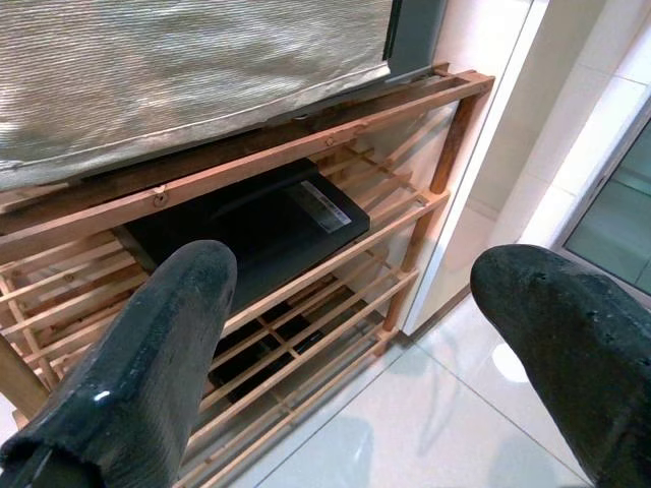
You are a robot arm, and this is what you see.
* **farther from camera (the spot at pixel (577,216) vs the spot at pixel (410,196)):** The spot at pixel (577,216).
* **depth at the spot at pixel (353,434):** 81.2 cm.
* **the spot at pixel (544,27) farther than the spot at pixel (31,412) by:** 17.8 cm.
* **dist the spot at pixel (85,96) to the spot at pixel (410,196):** 50.3 cm.
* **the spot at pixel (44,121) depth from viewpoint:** 22.1 cm.
